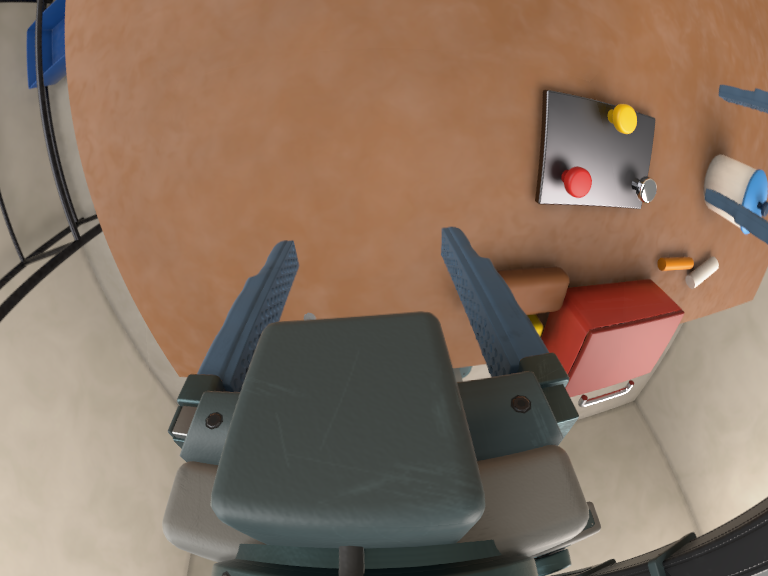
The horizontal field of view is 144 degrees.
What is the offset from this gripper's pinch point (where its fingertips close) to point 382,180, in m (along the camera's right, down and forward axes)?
(0.007, -0.086, 0.131)

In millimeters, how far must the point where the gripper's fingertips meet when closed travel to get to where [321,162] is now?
165

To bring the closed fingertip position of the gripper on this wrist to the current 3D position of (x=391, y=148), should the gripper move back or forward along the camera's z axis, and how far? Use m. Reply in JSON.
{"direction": "forward", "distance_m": 0.112}

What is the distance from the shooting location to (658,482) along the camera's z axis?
4.835ft

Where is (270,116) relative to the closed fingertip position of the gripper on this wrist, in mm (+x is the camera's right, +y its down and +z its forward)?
(-103, -145, 86)

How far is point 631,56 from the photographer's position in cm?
20.1

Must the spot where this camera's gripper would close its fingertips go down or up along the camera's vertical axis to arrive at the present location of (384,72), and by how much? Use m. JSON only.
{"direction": "up", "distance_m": 0.179}

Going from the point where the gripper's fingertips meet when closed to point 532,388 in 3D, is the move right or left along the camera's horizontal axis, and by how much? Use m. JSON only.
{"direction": "right", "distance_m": 0.042}

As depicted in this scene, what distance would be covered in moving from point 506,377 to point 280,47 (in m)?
0.316

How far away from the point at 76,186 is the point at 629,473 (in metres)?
4.268

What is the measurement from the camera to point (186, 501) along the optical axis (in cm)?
3.9

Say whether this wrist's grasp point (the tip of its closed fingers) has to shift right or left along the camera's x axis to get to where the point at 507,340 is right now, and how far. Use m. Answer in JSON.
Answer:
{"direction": "right", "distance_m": 0.047}

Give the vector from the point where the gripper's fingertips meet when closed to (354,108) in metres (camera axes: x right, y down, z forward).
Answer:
(-0.019, -0.148, 0.088)

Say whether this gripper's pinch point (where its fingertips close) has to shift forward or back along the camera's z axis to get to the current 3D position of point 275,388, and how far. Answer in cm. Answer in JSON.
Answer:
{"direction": "back", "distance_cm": 12.8}

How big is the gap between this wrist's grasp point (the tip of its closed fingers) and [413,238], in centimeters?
17.7

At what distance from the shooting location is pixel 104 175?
25.5cm

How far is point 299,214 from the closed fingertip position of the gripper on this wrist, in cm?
17.7

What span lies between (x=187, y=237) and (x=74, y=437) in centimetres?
167.5

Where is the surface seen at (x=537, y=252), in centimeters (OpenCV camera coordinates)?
(19.4, -4.5, 35.1)

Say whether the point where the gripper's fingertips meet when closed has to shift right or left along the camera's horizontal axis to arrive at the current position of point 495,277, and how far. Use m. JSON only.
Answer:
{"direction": "right", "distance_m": 0.053}
